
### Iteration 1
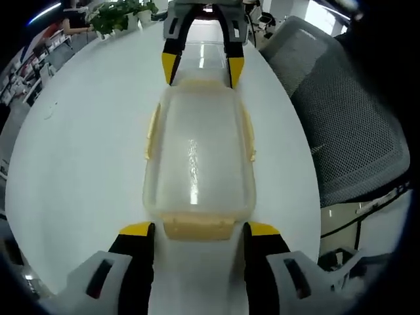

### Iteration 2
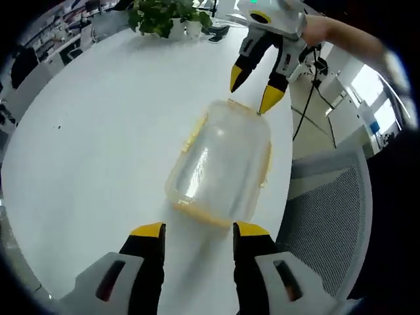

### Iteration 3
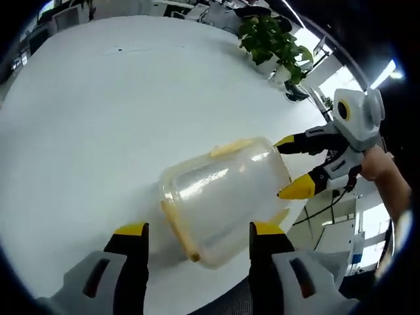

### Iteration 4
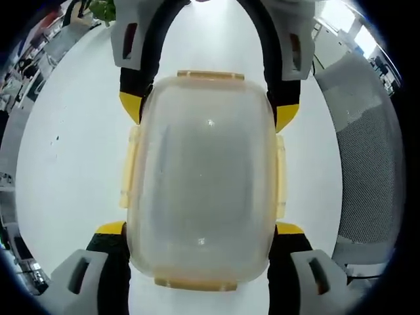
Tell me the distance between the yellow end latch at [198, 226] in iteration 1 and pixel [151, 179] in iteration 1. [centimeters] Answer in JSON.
{"value_cm": 6.8}
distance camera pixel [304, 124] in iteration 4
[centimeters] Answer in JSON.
{"value_cm": 17.5}
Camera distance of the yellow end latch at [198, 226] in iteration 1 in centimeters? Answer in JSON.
{"value_cm": 11.1}
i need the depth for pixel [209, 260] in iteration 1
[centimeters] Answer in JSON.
{"value_cm": 10.7}
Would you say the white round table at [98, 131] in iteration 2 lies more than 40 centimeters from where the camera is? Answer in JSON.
{"value": false}
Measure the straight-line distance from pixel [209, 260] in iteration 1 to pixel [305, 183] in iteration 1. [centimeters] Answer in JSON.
{"value_cm": 13.9}
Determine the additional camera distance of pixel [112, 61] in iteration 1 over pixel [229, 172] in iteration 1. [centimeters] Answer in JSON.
{"value_cm": 13.0}
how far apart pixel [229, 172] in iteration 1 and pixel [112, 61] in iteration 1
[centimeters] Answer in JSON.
{"value_cm": 46.0}
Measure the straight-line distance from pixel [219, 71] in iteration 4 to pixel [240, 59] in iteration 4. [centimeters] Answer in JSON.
{"value_cm": 6.2}
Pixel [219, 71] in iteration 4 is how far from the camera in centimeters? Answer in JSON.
{"value_cm": 19.7}
